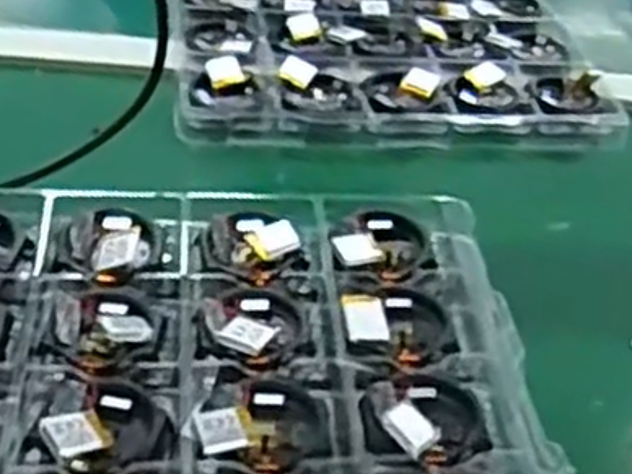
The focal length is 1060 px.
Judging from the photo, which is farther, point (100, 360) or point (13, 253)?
point (13, 253)

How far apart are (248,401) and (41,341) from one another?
0.099 meters

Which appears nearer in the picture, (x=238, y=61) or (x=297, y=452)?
(x=297, y=452)

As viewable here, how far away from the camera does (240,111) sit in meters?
0.686

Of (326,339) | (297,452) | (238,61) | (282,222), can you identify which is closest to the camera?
(297,452)

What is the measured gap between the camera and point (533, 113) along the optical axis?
0.705 metres

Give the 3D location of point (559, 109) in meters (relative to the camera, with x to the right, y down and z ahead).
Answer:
(0.166, -0.087, 0.715)

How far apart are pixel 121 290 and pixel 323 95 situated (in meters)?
0.244

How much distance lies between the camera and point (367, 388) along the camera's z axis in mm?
475

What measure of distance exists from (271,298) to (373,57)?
282mm

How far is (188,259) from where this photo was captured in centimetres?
53.9

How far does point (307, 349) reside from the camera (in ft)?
1.619

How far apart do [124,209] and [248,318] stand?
90 millimetres

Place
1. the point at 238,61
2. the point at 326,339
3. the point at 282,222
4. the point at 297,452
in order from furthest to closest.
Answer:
the point at 238,61 > the point at 282,222 > the point at 326,339 > the point at 297,452

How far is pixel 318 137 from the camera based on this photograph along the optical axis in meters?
0.686

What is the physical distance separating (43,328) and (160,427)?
83 mm

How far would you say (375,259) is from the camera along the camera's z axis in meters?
0.541

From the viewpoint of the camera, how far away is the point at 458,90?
2.380 ft

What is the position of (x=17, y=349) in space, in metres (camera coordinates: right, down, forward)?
(-0.131, 0.048, 0.478)

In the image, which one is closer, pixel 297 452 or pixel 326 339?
pixel 297 452

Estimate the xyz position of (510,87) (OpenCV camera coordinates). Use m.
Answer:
(0.137, -0.106, 0.736)

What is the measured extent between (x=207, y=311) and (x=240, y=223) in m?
0.065

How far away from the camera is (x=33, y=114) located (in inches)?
27.51
